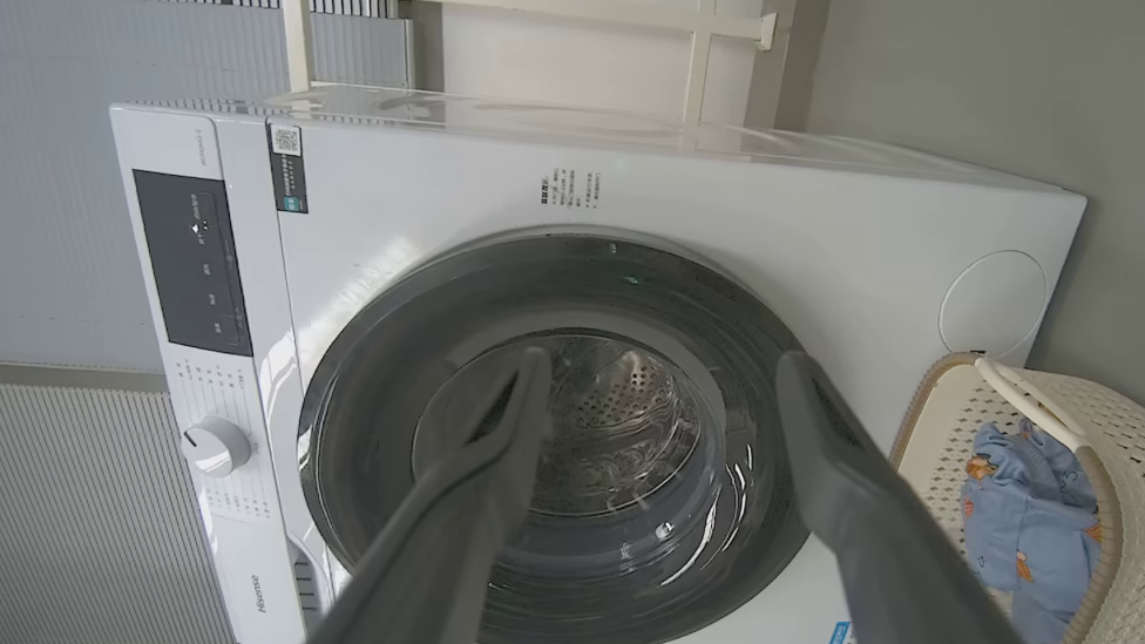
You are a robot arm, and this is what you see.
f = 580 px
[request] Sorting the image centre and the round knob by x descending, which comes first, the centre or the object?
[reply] the centre
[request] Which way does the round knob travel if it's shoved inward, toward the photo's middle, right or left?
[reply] right
